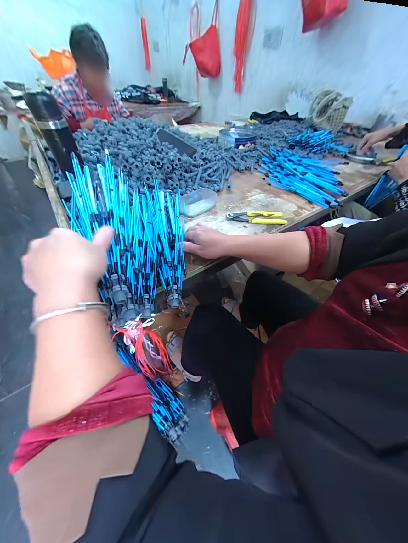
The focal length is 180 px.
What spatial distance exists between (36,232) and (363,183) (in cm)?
246.7

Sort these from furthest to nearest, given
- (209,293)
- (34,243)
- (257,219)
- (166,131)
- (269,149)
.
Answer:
(209,293) → (269,149) → (166,131) → (257,219) → (34,243)

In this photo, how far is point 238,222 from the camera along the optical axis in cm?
51.6

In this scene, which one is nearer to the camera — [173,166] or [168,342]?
[173,166]

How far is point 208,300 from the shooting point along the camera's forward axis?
1.195 m

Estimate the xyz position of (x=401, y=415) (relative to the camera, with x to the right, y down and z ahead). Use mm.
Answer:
(103, 75, 95)

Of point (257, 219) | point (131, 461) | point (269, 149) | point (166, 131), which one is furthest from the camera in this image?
point (269, 149)

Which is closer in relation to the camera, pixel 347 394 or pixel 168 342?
pixel 347 394

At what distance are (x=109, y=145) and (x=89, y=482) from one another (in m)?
0.767

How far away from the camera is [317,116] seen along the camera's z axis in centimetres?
114.9

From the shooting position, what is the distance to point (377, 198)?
0.810 m

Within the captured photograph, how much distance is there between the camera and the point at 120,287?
23.5 cm

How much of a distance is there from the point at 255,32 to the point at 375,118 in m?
0.965

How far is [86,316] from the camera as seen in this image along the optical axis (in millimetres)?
156

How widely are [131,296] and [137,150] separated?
54.8cm

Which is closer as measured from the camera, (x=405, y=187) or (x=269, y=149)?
(x=405, y=187)

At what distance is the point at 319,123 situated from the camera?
115.4 centimetres

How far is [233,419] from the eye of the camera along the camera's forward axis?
364 mm

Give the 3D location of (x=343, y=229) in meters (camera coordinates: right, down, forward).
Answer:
(0.240, -0.073, 0.316)

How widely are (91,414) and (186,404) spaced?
3.029 ft

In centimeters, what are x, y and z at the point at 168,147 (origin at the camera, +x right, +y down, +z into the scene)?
(-12.5, -44.0, 65.2)

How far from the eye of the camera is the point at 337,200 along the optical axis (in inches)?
24.89

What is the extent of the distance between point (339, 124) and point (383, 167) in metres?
0.508
